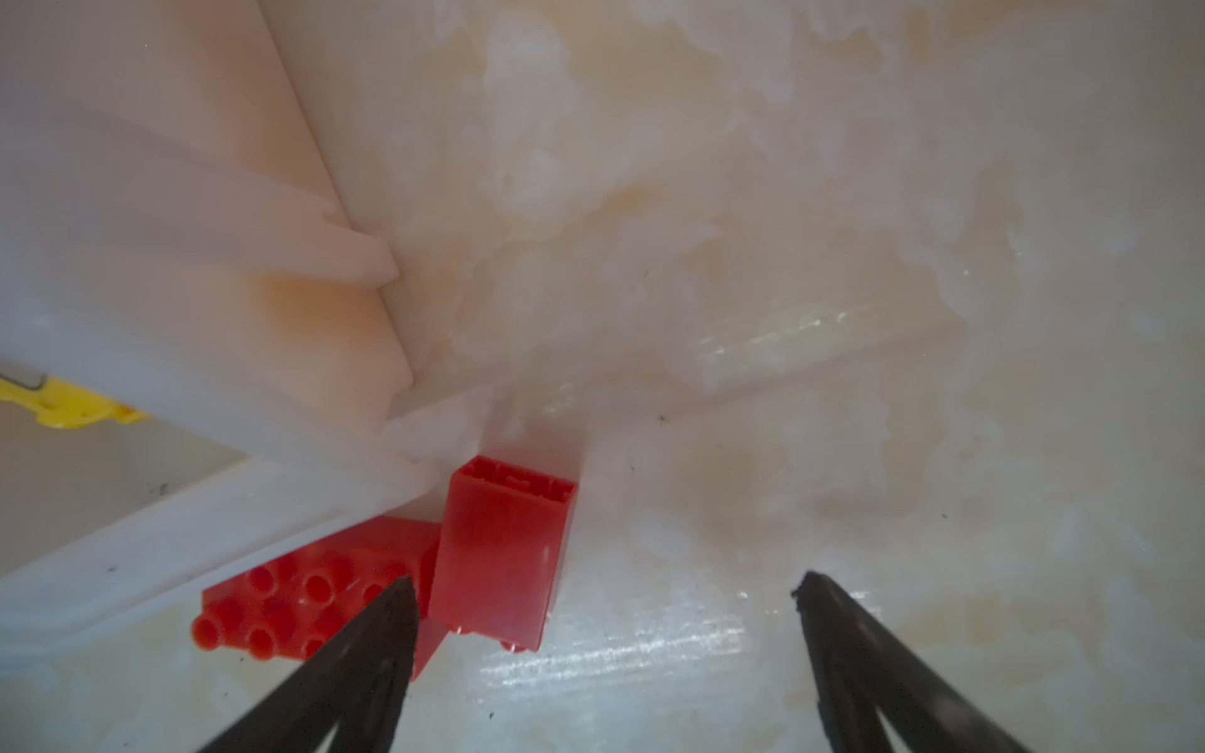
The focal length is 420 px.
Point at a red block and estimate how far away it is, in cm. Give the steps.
Pixel: (508, 511)
Opposite edges: (441, 540), (558, 568)
Size in the image = √((558 − 441)² + (568 − 540)²) = 120 px
Actual size ≈ 3.1 cm
Depth = focal length × actual size / size in the image = 420 × 3.1 / 120 = 10.8 cm
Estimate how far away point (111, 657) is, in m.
0.144
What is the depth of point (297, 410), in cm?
7.1
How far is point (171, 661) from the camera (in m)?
0.142
